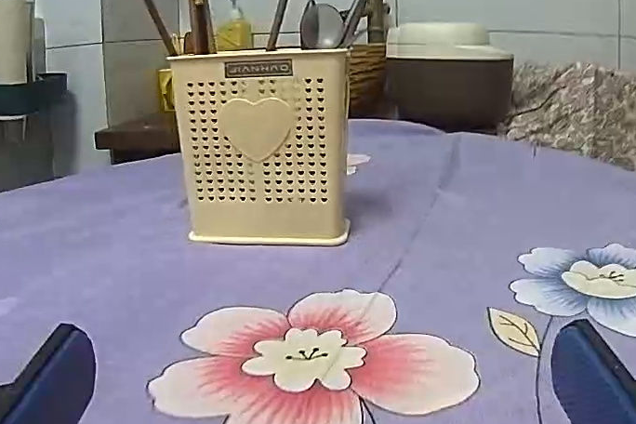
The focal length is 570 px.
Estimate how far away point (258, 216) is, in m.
0.459
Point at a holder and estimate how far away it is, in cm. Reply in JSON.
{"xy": [262, 119], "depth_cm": 43.7}
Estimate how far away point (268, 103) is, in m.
0.434
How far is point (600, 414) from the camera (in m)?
0.087
